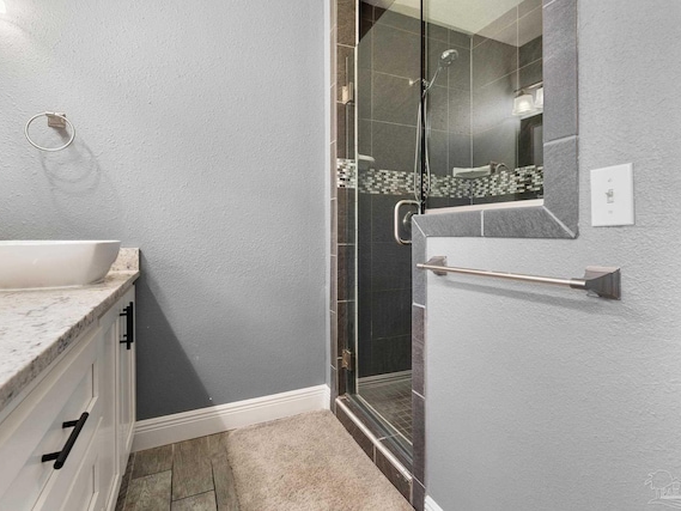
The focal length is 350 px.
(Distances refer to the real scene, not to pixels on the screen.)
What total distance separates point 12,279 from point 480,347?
133cm

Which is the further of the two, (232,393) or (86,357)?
(232,393)

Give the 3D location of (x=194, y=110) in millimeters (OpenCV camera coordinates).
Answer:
(-701, -694, 1641)

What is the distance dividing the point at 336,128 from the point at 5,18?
143 centimetres

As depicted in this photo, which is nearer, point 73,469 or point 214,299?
point 73,469

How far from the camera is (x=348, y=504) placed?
1275 millimetres

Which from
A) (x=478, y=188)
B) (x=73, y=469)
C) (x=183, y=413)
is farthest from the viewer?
(x=183, y=413)

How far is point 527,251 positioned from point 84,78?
1826 millimetres

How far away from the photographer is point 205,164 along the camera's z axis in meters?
1.67

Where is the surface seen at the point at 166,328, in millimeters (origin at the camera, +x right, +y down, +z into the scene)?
(-824, 346, 1619)

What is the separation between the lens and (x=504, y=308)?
894 millimetres

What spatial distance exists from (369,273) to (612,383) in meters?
1.35

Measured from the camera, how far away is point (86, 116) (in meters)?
1.47

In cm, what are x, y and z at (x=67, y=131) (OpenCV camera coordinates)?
(-116, -53, 143)

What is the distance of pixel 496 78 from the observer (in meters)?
1.63

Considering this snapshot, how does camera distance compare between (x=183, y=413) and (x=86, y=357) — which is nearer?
(x=86, y=357)

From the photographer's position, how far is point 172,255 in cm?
162

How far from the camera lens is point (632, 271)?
65 centimetres

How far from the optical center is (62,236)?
144cm

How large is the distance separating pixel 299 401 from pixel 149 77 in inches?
70.0

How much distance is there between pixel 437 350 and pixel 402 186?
972mm

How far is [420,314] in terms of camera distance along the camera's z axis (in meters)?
1.19

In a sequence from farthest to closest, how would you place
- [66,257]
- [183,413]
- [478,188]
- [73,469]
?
[183,413] → [478,188] → [66,257] → [73,469]
